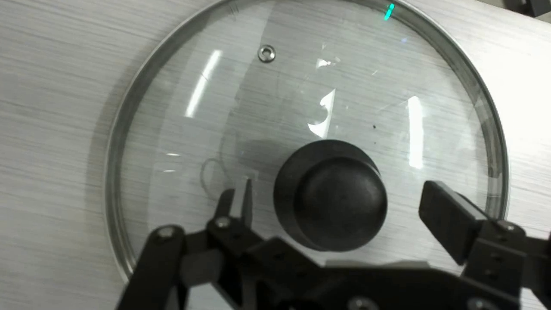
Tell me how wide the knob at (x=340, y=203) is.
60 millimeters.
